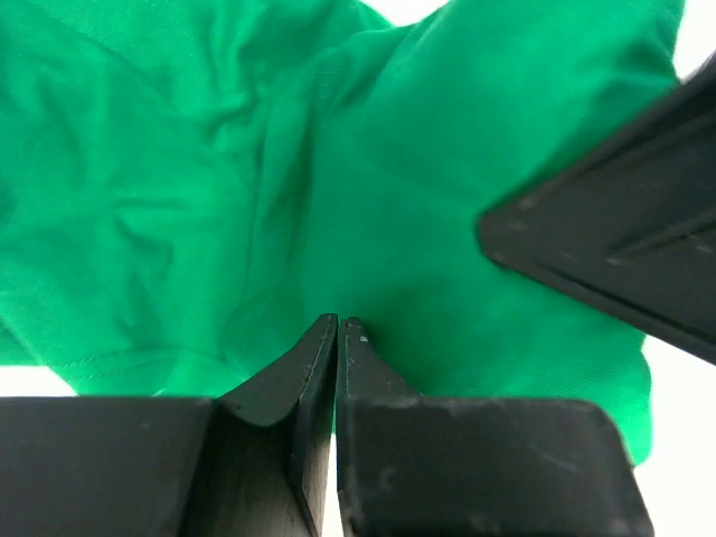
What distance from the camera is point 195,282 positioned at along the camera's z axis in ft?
0.641

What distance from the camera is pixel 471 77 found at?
0.121m

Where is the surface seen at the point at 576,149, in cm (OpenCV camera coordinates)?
(5.8, -3.3, 11.2)

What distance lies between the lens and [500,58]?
0.384 feet

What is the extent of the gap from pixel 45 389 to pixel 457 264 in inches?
7.28

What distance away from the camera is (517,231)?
112 mm

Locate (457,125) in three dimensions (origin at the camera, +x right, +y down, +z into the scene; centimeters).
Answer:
(3.0, -4.4, 12.7)

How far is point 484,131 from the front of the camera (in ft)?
0.405

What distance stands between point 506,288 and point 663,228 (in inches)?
1.92

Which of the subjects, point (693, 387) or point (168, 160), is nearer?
point (168, 160)

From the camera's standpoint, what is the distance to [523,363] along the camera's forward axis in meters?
0.132

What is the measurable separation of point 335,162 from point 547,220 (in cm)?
9.0

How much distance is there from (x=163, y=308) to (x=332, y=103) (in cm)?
11.4

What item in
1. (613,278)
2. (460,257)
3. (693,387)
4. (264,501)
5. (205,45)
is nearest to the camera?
(264,501)

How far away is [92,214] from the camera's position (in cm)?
17.0

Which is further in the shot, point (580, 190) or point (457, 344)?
point (457, 344)

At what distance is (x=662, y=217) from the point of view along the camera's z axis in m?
0.087
